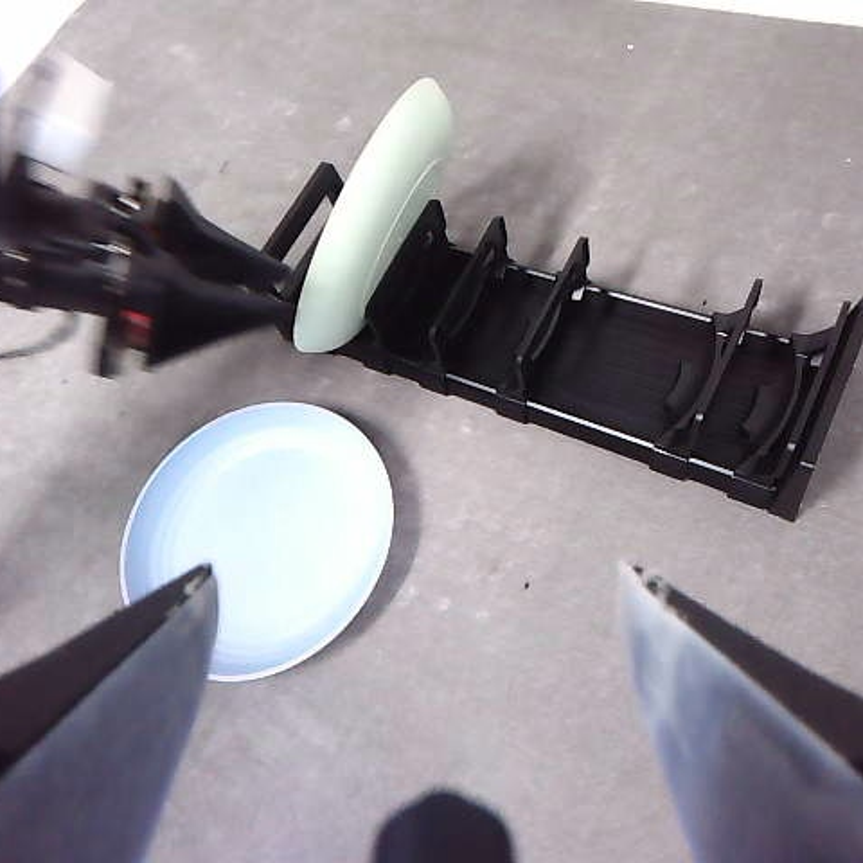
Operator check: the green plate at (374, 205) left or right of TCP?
left

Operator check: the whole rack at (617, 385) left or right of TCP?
right

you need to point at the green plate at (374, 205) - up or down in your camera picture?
up

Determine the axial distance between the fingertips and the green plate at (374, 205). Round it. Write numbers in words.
thirty-six centimetres

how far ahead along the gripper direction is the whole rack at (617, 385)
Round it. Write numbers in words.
forty-two centimetres

